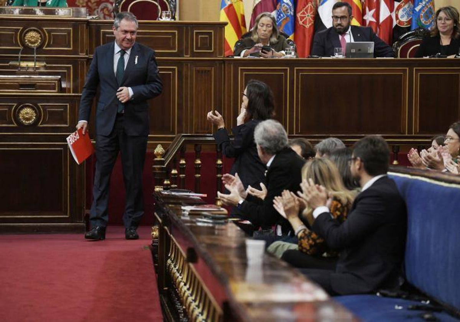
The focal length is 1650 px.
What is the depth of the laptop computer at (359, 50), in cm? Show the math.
Edge pixels: (345, 49), (374, 49)
Real span ≈ 27.4 cm
Apparent span = 374 - 345 = 29 px
Distance from the camera = focal length · real span / apparent span = 1650 · 27.4 / 29 = 1559.0 cm
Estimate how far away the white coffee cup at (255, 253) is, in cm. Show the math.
Edge pixels: (254, 239), (254, 264)
Real span ≈ 7.0 cm
Apparent span = 264 - 239 = 25 px
Distance from the camera = focal length · real span / apparent span = 1650 · 7.0 / 25 = 462.0 cm
